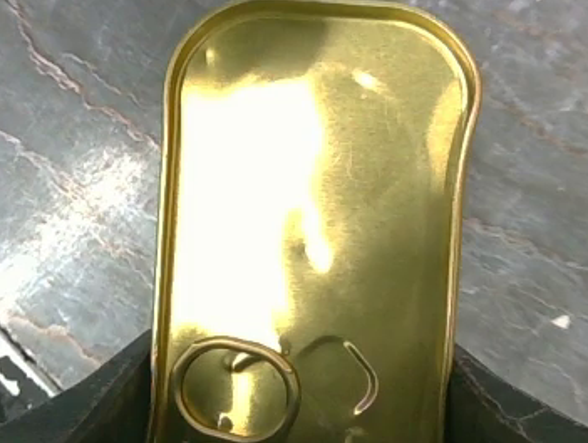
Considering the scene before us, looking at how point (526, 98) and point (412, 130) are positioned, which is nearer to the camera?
point (412, 130)

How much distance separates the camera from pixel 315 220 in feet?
0.377

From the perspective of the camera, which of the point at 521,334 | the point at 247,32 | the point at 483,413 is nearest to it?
the point at 483,413

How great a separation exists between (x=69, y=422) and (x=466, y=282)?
13.2 cm

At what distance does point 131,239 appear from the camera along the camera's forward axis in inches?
7.60

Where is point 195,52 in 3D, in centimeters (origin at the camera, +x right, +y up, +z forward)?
(-1.7, 2.9, 11.8)

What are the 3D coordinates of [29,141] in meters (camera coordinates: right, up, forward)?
(-0.077, 0.023, 0.193)

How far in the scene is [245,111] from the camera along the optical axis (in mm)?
117

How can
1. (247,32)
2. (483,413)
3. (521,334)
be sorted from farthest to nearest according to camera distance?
(521,334) > (247,32) > (483,413)

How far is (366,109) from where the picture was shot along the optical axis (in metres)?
0.114

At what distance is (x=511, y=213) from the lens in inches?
7.58

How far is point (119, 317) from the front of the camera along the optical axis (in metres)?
0.193

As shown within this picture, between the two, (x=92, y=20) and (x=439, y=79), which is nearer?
(x=439, y=79)

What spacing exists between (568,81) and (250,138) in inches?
4.67

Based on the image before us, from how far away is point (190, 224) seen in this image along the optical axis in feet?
0.384

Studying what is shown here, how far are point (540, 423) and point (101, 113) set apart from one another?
15.0cm

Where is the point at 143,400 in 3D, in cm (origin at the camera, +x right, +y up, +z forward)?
(-2.7, -3.2, 11.4)

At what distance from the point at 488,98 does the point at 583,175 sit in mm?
36

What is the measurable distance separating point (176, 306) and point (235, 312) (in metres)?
0.011

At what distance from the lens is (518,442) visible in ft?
0.271

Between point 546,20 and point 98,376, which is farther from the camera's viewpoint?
point 546,20

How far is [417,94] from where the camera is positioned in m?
0.113

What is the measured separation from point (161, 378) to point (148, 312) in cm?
8.1
